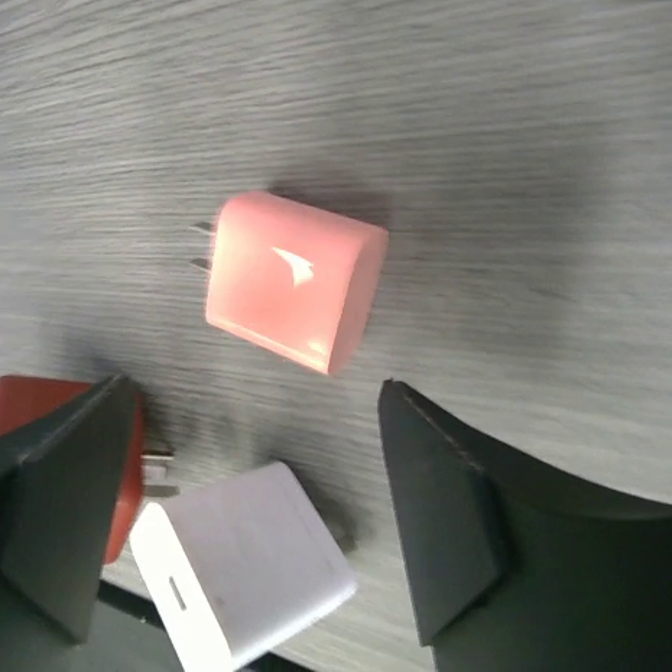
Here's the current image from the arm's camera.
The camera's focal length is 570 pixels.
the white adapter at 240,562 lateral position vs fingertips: Left by 0.004 m
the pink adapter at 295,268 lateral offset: Right by 0.011 m
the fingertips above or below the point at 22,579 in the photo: Above
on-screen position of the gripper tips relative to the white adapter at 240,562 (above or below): Above
